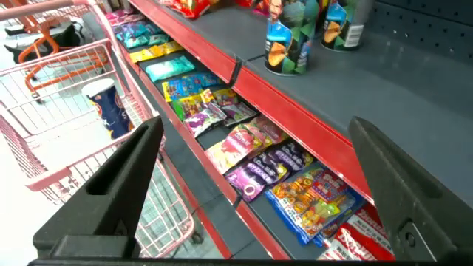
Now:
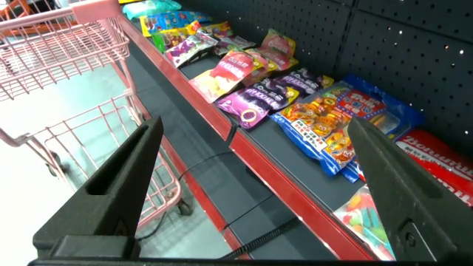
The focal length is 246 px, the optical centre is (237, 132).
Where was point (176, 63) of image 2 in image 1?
[194, 134]
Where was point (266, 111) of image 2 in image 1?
[262, 186]
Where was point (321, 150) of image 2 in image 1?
[298, 225]
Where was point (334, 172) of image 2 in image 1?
[305, 242]
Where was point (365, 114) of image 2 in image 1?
[331, 194]
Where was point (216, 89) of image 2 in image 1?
[226, 162]
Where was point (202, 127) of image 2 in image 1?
hidden
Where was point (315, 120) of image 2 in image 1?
[296, 198]
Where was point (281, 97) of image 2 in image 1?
[274, 172]
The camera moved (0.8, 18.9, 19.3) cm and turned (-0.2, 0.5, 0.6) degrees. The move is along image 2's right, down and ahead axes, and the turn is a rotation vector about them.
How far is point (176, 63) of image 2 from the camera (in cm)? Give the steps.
Same point in image 1: (194, 134)
Lens distortion: small
Without the rotation = (194, 134) rotated by (0.2, -0.5, -0.6) degrees = (192, 134)
Parallax in y = 134 - 63 = 71 px
Pixels from centre = 134 - 132 = 2 px
Depth = (focal length * move down - pixels from centre * move ahead) / parallax = (246 * 18.9 - 2 * 19.3) / 71 = (4649.4 - 38.6) / 71 = 4610.8 / 71 = 64.9 cm
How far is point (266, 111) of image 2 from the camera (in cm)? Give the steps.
Same point in image 1: (262, 186)
Lens distortion: small
Without the rotation = (262, 186) rotated by (0.2, -0.5, -0.6) degrees = (260, 185)
Parallax in y = 185 - 111 = 74 px
Pixels from centre = 185 - 132 = 53 px
Depth = (focal length * move down - pixels from centre * move ahead) / parallax = (246 * 18.9 - 53 * 19.3) / 74 = (4649.4 - 1022.9) / 74 = 3626.5 / 74 = 49.0 cm
